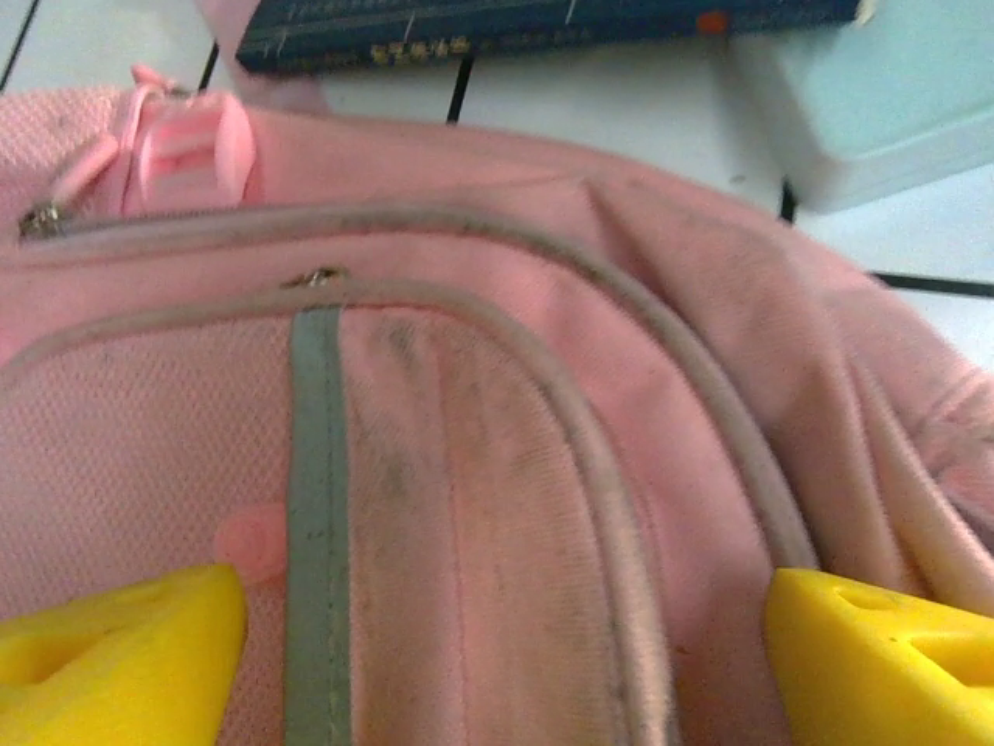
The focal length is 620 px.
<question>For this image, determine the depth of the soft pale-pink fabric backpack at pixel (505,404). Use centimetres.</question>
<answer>9.9</answer>
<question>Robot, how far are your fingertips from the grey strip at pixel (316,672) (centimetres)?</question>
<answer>3.1</answer>
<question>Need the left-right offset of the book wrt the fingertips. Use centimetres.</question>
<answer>left: 6.8</answer>
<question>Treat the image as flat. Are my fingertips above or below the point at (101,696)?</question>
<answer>above</answer>
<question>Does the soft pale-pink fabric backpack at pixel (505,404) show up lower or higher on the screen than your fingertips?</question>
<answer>higher</answer>
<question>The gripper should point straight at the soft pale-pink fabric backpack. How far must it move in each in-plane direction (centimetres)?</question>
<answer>right: 0.0, up: 2.4</answer>
